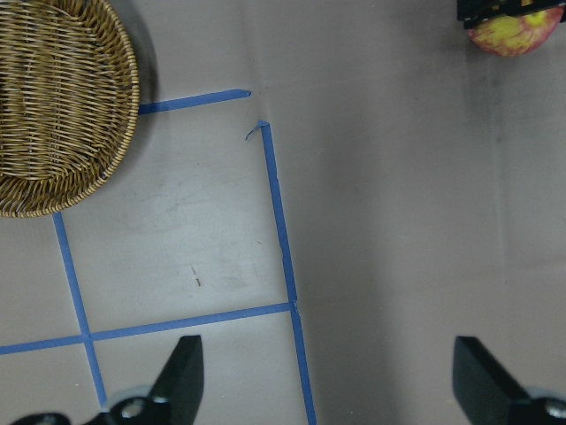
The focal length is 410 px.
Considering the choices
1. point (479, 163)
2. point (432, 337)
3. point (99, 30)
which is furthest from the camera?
point (432, 337)

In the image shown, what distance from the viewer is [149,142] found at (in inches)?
17.06

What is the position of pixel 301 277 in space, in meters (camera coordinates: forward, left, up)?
(0.462, -0.012, -0.073)

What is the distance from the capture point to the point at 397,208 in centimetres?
44.9

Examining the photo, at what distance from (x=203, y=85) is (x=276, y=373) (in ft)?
1.09

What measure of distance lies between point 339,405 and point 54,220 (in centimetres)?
38.5

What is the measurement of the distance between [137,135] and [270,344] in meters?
0.27

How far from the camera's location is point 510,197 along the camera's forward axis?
1.472 feet

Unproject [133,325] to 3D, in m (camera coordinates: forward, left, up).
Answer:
(0.470, 0.179, -0.129)

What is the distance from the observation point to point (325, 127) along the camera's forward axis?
0.43 metres

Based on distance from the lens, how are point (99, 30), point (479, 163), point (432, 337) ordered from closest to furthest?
point (99, 30) → point (479, 163) → point (432, 337)

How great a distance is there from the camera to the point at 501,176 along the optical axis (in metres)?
0.44

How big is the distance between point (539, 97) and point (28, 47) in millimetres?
526

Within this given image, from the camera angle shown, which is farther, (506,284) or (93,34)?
(506,284)

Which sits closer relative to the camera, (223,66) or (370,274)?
(223,66)

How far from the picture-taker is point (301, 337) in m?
0.47

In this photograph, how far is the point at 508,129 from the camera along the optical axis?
435mm

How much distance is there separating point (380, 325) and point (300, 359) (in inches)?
3.99

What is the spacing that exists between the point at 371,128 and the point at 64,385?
0.46 meters

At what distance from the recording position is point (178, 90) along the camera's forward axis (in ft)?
1.39

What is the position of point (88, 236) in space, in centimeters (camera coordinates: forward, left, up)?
(45.1, 22.1, -2.7)

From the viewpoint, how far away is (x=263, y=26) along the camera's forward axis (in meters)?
0.41
